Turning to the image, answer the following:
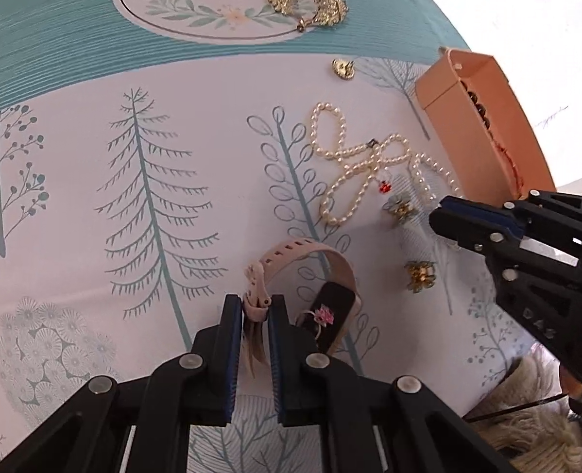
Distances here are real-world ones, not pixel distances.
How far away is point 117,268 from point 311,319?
10.3 cm

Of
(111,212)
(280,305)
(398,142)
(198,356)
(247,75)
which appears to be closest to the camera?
(198,356)

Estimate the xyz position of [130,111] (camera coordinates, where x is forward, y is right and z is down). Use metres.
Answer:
(0.151, -0.097, -0.076)

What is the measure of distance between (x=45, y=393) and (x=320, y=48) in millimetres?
310

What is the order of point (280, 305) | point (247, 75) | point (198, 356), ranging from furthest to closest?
point (247, 75)
point (280, 305)
point (198, 356)

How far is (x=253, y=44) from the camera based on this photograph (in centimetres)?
18.8

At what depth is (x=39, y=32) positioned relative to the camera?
0.13 metres

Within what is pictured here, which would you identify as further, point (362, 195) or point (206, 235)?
point (362, 195)

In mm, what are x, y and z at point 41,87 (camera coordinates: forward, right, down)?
(131, -170, -103)

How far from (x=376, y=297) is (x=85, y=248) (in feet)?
0.57

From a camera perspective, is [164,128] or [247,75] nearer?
[164,128]

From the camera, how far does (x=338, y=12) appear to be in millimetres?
211

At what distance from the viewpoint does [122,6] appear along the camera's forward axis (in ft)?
0.52

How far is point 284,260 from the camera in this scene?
142 mm

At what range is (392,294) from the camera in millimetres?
186

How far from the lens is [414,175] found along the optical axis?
210 mm

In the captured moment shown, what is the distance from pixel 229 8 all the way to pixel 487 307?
0.34 meters

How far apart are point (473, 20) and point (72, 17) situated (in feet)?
1.87

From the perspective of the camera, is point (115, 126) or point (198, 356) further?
point (115, 126)

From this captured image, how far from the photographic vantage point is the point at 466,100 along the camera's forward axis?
0.19 meters

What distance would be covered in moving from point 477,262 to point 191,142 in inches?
9.47

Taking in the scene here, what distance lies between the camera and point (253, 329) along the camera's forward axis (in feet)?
0.41

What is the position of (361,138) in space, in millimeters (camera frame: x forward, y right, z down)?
(200, 51, -68)
